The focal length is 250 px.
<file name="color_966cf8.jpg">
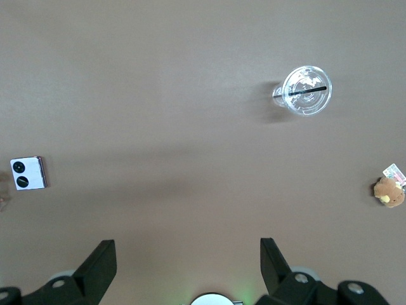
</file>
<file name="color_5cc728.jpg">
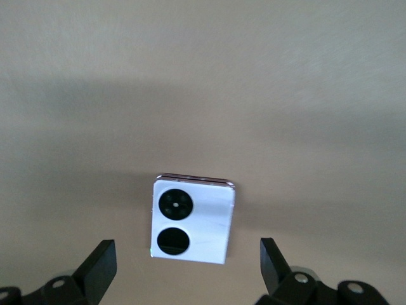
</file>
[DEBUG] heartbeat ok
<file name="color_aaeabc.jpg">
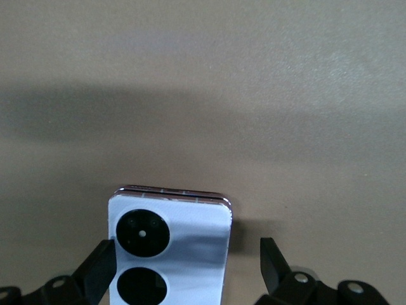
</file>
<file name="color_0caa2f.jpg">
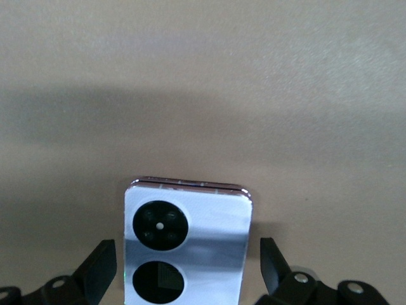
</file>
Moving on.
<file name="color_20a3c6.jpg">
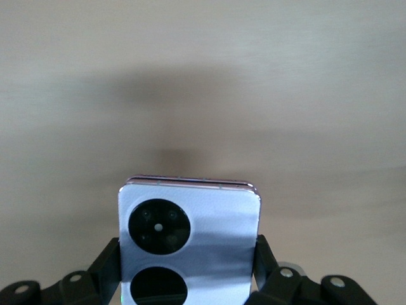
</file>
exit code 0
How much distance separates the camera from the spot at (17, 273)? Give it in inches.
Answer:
11.4
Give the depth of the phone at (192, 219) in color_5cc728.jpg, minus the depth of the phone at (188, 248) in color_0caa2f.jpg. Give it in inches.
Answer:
3.3
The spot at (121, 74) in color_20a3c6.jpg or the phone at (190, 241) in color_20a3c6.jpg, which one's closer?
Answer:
phone at (190, 241) in color_20a3c6.jpg
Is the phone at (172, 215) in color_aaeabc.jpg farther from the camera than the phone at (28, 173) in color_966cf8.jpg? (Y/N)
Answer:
N
